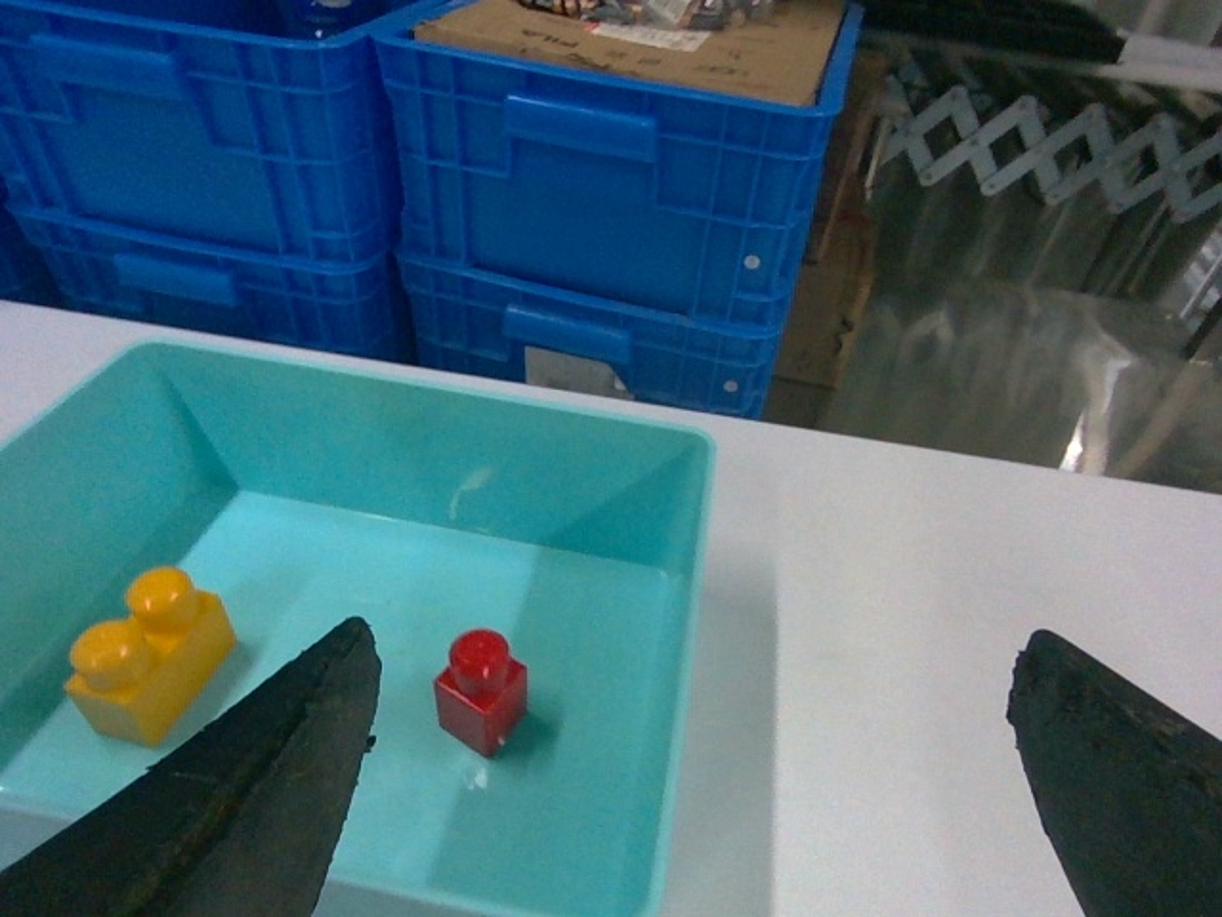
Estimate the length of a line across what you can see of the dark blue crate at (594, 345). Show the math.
Actual size: about 30.6 cm
Opposite edges: (413, 310), (771, 379)
Apparent size = sqrt((771 - 413)^2 + (379 - 310)^2) = 365 px
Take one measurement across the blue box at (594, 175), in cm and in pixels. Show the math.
Actual size: about 30.7 cm
Opposite edges: (404, 184), (822, 165)
Apparent size = sqrt((822 - 404)^2 + (184 - 165)^2) = 418 px
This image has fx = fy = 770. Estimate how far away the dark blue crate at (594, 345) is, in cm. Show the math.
Depth = focal length * actual size / apparent size = 770 * 30.6 / 365 = 64.6 cm
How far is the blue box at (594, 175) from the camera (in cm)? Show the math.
Depth = focal length * actual size / apparent size = 770 * 30.7 / 418 = 56.6 cm
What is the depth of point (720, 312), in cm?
58.0
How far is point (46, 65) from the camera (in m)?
0.520
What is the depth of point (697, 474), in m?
0.389
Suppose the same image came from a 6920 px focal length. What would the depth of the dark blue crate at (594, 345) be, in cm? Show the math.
Depth = focal length * actual size / apparent size = 6920 * 30.6 / 365 = 580.1 cm
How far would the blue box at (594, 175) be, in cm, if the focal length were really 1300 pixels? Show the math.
Depth = focal length * actual size / apparent size = 1300 * 30.7 / 418 = 95.5 cm
